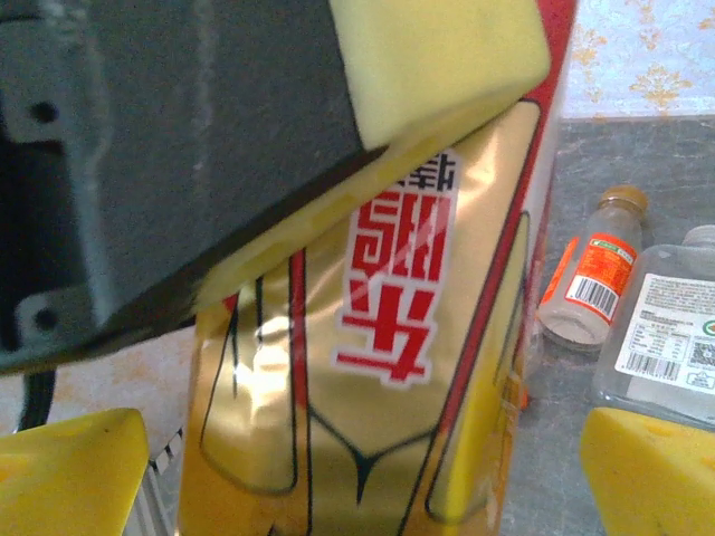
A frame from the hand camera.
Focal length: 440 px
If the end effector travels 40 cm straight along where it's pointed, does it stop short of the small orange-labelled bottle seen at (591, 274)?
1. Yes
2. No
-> 2
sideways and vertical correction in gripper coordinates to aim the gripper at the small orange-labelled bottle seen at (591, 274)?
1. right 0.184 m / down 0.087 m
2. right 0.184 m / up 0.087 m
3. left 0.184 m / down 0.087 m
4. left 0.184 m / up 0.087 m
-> 1
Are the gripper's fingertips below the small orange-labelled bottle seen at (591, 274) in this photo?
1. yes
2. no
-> 1
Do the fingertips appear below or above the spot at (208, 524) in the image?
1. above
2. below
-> 1
